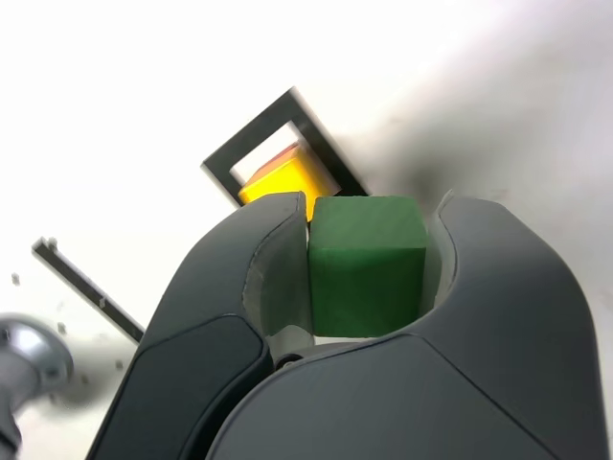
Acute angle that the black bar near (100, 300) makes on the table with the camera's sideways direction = 53°
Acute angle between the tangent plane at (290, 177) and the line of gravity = 84°
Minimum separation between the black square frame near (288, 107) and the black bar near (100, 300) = 171 millimeters
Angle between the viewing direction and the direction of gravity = 23°
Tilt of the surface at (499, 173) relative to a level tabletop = 0°
